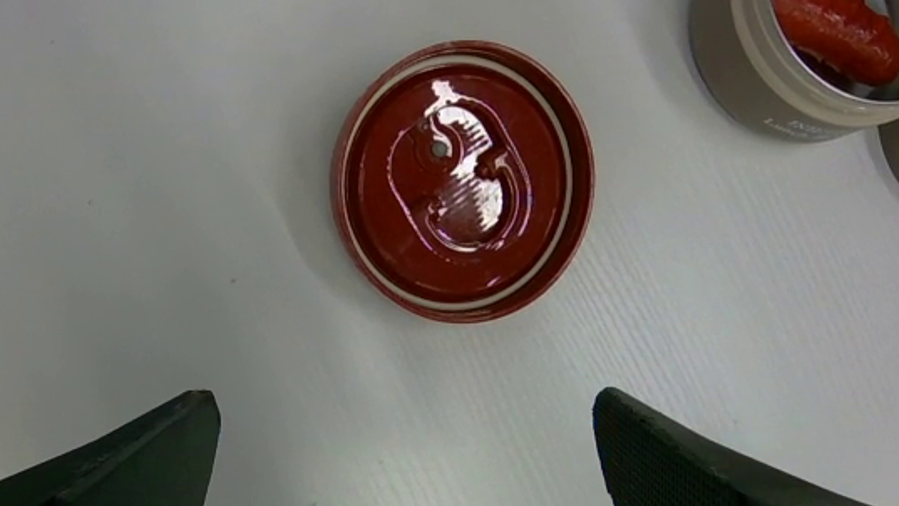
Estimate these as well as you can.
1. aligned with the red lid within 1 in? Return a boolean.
False
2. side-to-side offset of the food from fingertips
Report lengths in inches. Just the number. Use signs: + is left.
-7.8
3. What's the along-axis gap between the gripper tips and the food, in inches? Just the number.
8.6
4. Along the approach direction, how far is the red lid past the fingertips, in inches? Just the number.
5.9
